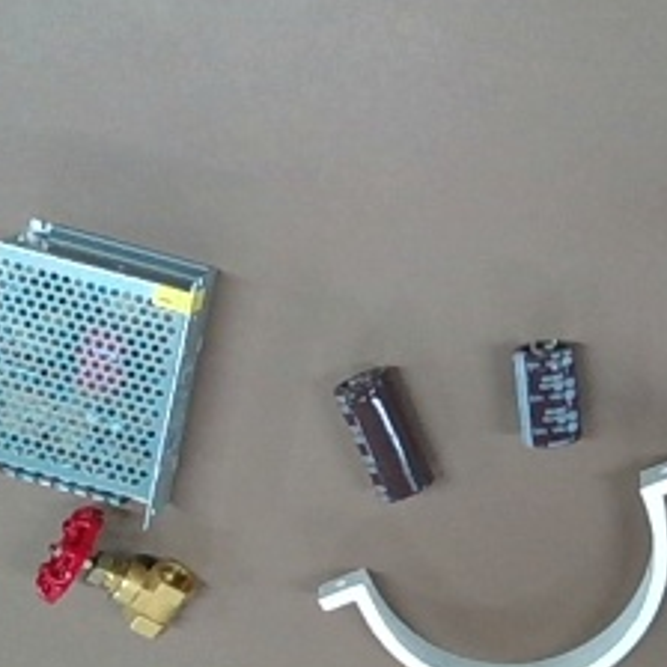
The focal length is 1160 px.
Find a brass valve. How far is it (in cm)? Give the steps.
Position in the image: (114, 582)
Edge pixels: (114, 554), (178, 617)
Apparent span = √((178 − 114)² + (617 − 554)²) = 90 px
Actual span ≈ 4.7 cm
Distance = focal length × actual span / apparent span = 1160 × 4.7 / 90 = 60.6 cm
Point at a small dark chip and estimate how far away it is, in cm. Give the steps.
Position in the image: (552, 391)
Edge pixels: (544, 340), (553, 444)
Apparent span = √((553 − 544)² + (444 − 340)²) = 104 px
Actual span ≈ 5.0 cm
Distance = focal length × actual span / apparent span = 1160 × 5.0 / 104 = 55.8 cm
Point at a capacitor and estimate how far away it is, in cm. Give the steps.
Position in the image: (388, 433)
Edge pixels: (362, 374), (404, 498)
Apparent span = √((404 − 362)² + (498 − 374)²) = 131 px
Actual span ≈ 6.5 cm
Distance = focal length × actual span / apparent span = 1160 × 6.5 / 131 = 57.6 cm
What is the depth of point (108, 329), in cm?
55.0
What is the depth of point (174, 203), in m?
0.570
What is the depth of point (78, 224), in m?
0.576
